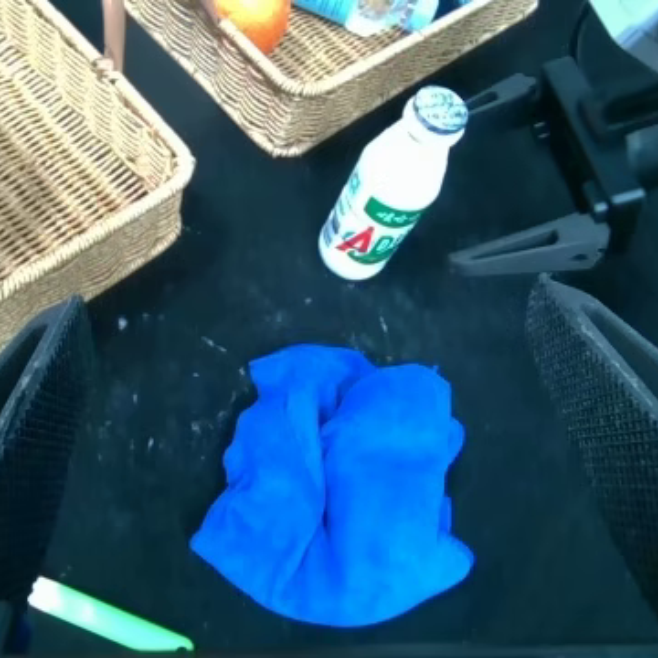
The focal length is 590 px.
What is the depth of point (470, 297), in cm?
44.0
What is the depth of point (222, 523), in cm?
30.9
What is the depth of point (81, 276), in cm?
34.5
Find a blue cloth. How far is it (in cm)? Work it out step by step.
Position in the image: (322, 536)
Edges: (316, 622), (374, 367)
Span in pixels = √((374 − 316)² + (622 − 367)²) = 262 px
Physical span ≈ 14.2 cm
Distance = focal length × physical span / span in pixels = 590 × 14.2 / 262 = 32.0 cm
